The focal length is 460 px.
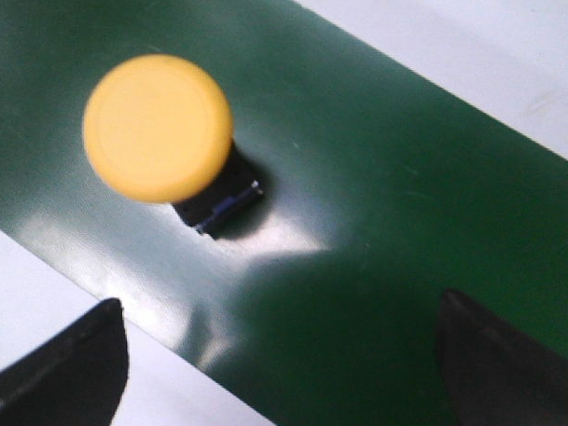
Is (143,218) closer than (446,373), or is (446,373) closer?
(446,373)

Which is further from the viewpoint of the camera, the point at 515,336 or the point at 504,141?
the point at 504,141

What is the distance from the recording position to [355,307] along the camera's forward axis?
179 millimetres

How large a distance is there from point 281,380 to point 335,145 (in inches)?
3.71

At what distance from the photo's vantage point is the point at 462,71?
25.7 centimetres

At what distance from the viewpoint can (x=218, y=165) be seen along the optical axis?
0.342ft

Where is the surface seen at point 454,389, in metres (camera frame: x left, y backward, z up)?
(-0.039, -0.107, -0.040)

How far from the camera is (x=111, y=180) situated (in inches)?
4.02

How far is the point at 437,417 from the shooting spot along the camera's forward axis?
174mm

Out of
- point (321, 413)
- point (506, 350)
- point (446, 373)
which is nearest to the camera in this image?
point (506, 350)

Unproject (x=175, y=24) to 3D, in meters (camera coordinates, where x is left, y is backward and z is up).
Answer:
(0.046, -0.194, 0.080)

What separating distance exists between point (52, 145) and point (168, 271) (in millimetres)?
71

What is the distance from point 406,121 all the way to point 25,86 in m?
0.159

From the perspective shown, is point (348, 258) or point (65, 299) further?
point (65, 299)

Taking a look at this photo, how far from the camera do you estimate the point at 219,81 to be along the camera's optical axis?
0.626ft

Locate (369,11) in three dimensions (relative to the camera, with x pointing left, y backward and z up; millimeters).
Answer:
(-49, -262, 115)

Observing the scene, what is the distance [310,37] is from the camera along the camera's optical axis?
0.191 meters

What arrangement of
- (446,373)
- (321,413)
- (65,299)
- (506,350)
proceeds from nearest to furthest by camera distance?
1. (506,350)
2. (446,373)
3. (321,413)
4. (65,299)

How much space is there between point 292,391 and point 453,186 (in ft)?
0.331

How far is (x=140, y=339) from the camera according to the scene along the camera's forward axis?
0.819ft

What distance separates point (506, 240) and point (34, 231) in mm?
187

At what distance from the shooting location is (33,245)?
0.185m

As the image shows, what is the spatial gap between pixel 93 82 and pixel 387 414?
0.176 meters
